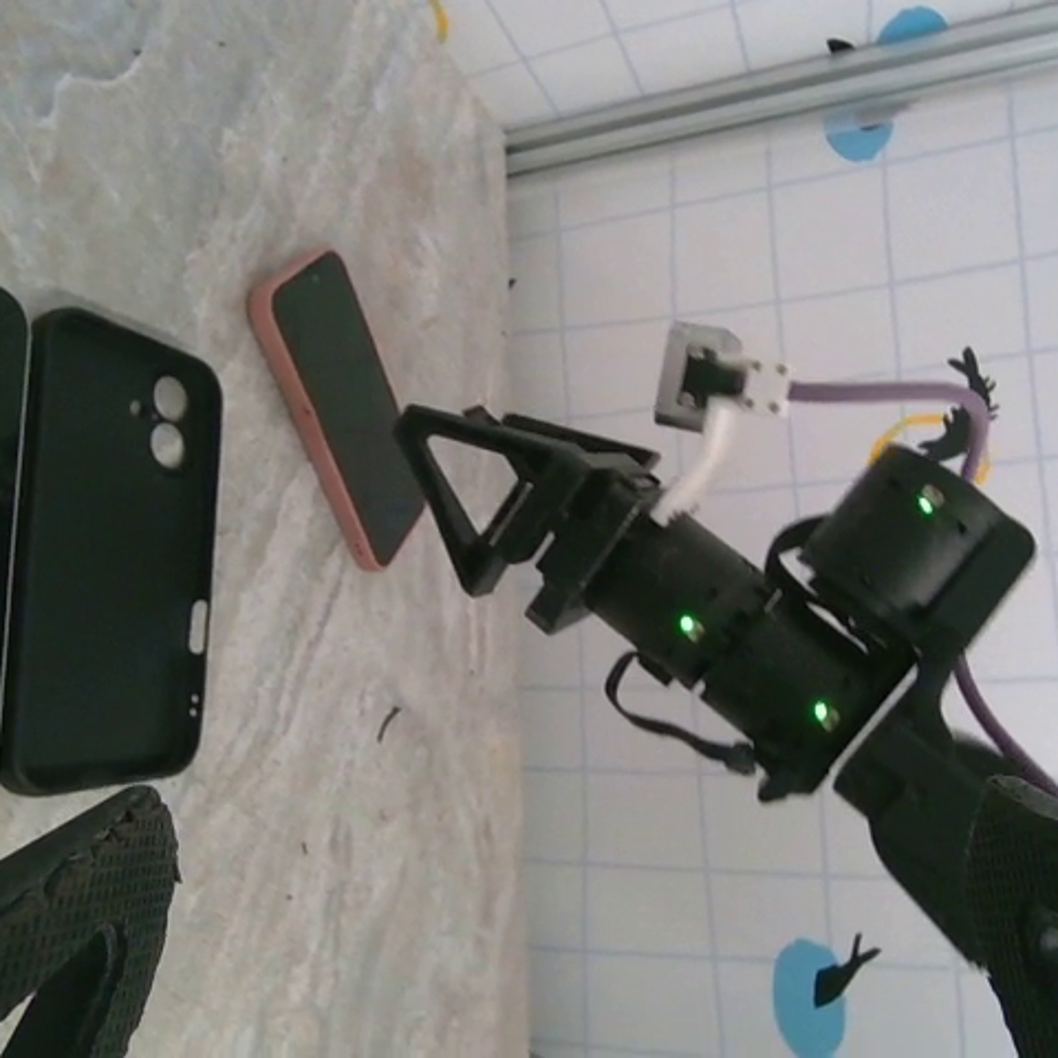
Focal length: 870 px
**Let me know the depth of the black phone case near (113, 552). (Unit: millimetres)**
It's 282 millimetres away.

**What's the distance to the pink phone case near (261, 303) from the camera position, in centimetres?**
Maybe 35.9 centimetres.

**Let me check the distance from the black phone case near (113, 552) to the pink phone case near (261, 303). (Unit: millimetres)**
The distance is about 129 millimetres.

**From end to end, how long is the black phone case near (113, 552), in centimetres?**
I'd say 15.0 centimetres.

